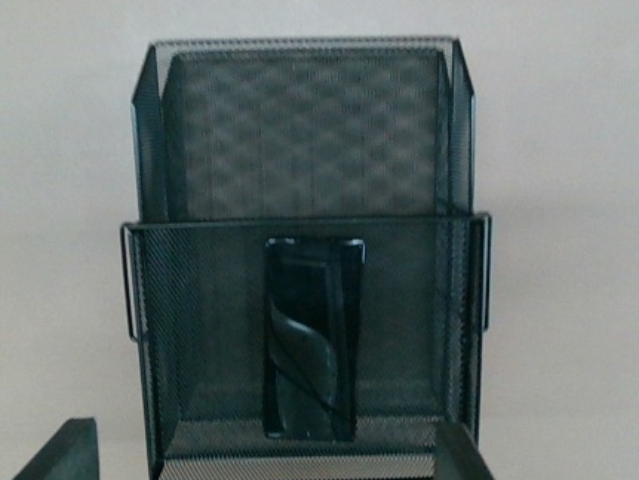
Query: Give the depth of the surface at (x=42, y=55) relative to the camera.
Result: Approx. 511 millimetres
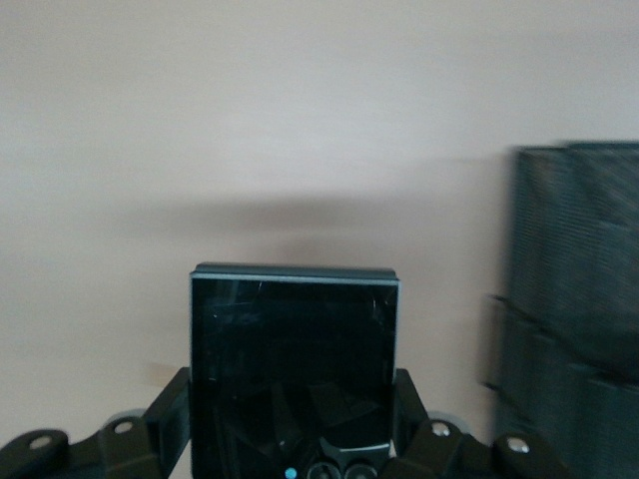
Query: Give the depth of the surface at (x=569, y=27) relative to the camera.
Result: Approx. 321 millimetres
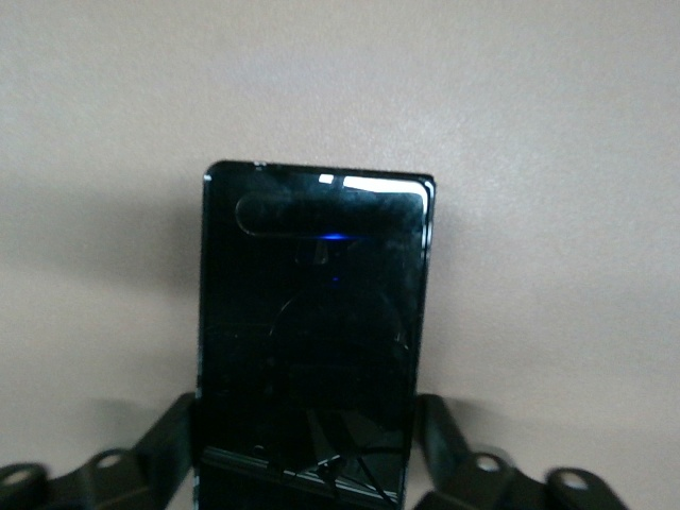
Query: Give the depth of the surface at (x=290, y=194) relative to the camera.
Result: Approx. 122 millimetres
